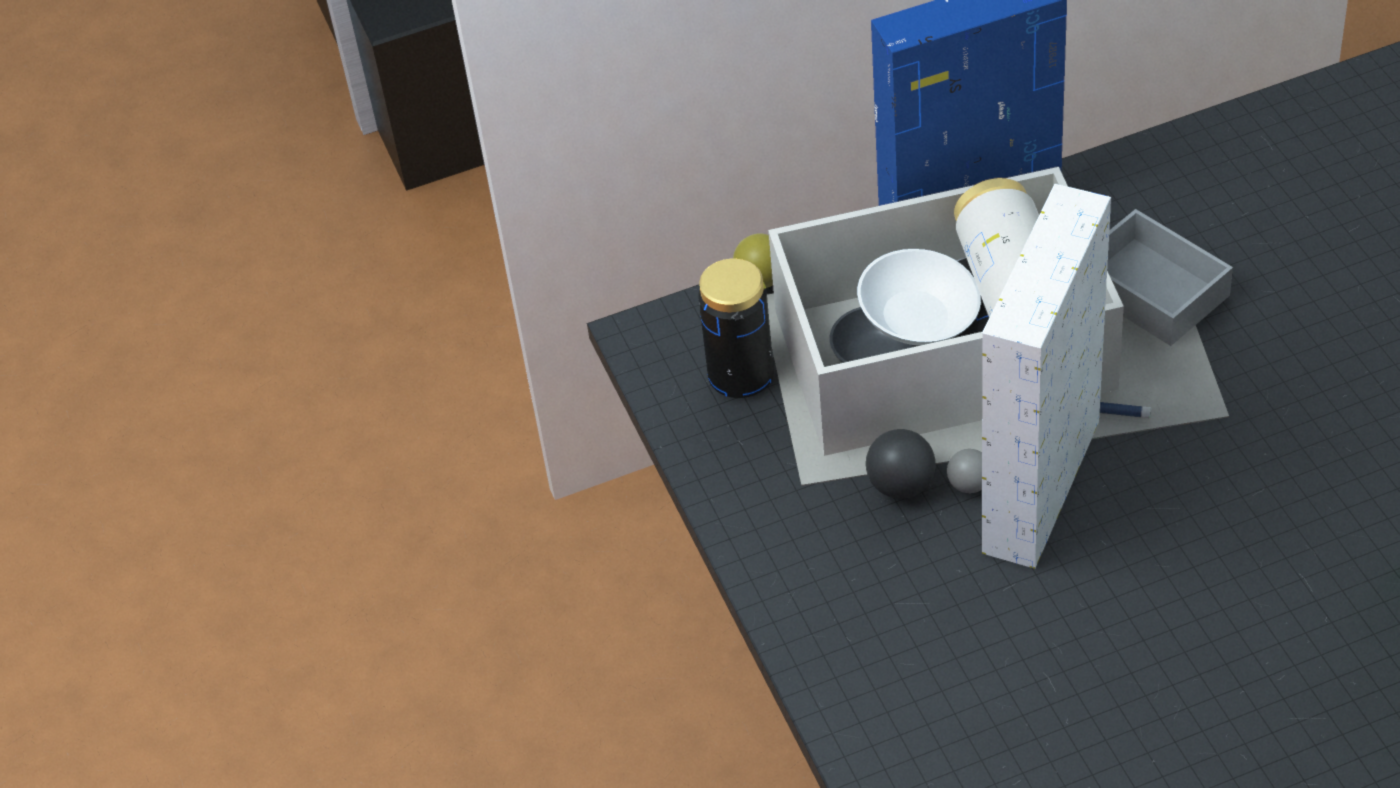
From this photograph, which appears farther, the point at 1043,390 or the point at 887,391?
the point at 887,391

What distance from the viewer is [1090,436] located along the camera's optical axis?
247.6cm

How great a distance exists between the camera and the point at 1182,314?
8.322ft

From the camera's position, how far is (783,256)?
2516 mm

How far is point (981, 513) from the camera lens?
8.004 feet

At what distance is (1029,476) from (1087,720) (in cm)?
22.3

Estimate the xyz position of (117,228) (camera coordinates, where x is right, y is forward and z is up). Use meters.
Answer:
(-0.847, 3.719, 0.241)

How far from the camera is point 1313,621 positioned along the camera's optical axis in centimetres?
232.7

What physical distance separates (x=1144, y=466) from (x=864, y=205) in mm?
783

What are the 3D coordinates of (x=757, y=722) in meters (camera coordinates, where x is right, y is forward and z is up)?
(0.069, 3.064, -0.393)

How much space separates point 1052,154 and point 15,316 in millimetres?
1666

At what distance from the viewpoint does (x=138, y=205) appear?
3747mm

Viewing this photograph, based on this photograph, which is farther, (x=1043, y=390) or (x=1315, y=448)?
(x=1315, y=448)

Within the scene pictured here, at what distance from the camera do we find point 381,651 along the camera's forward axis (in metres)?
3.179

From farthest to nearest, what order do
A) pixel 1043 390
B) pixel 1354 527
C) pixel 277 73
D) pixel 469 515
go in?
pixel 277 73 > pixel 469 515 > pixel 1354 527 > pixel 1043 390

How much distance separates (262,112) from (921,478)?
5.767 feet

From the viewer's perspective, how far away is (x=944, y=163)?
2575 millimetres
